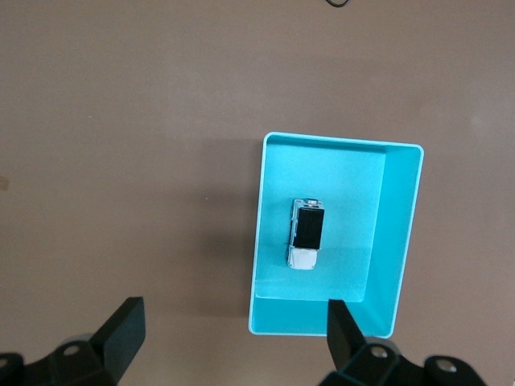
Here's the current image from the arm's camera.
To be level with the bin @ x=397, y=233, the gripper must still advance 33.9 centimeters.
The distance from the fingertips to the jeep @ x=306, y=233 is 37.1 centimeters.
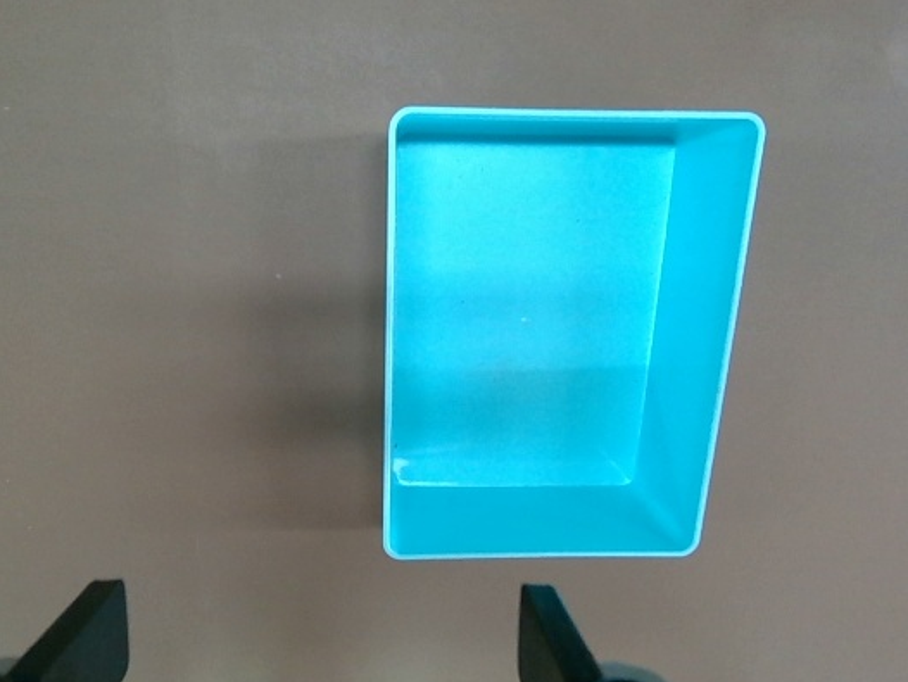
To be level with the turquoise bin @ x=558, y=330, the gripper must still advance 40.0 centimeters.
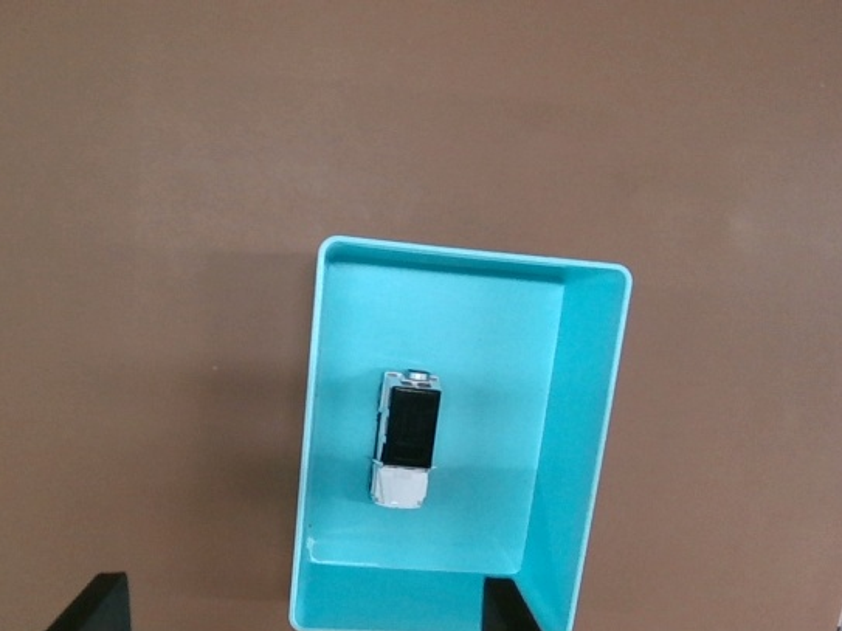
To be level with the bin @ x=579, y=434, the gripper must still advance 34.3 centimeters.
